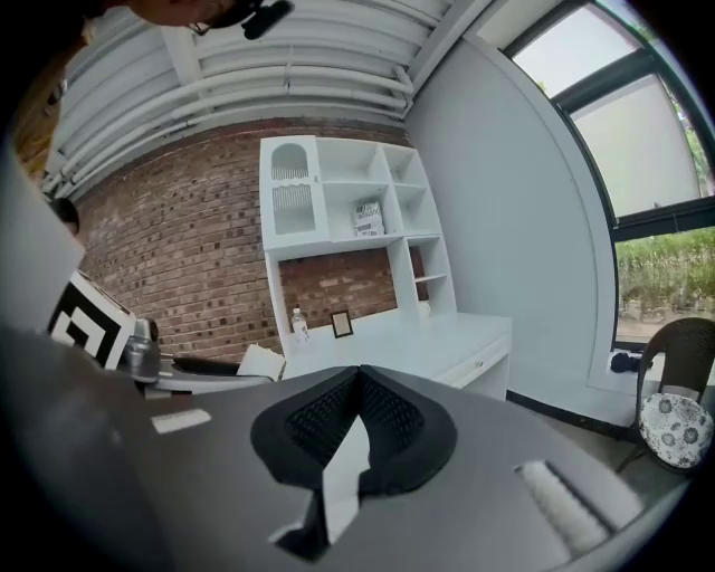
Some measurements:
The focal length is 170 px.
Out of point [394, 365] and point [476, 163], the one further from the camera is point [476, 163].
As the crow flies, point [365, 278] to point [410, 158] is 93 centimetres.
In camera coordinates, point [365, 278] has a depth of 112 centimetres.
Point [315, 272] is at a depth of 103 centimetres.
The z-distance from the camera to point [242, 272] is 90 centimetres.
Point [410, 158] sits 101 centimetres from the camera.
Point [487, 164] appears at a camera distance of 76 centimetres.
